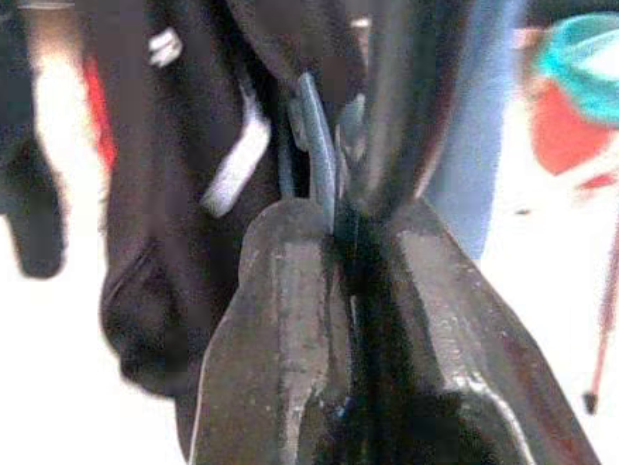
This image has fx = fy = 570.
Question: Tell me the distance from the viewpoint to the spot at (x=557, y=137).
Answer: About 105.3 centimeters

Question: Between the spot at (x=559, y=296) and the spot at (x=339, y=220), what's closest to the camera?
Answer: The spot at (x=339, y=220)

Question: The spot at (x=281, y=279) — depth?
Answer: About 6.5 centimeters

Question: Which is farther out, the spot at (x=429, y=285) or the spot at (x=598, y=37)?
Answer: The spot at (x=598, y=37)

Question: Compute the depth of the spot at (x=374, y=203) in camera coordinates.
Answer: About 7.1 centimeters

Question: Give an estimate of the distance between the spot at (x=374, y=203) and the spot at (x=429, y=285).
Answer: About 1.3 centimeters

